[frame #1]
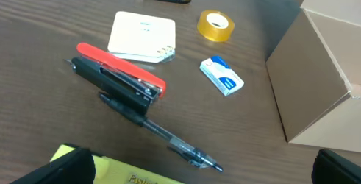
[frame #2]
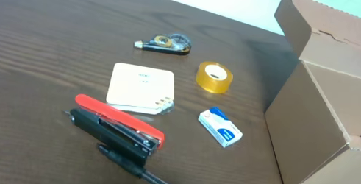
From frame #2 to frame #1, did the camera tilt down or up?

down

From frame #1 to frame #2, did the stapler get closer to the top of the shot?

no

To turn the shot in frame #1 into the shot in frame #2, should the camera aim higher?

yes

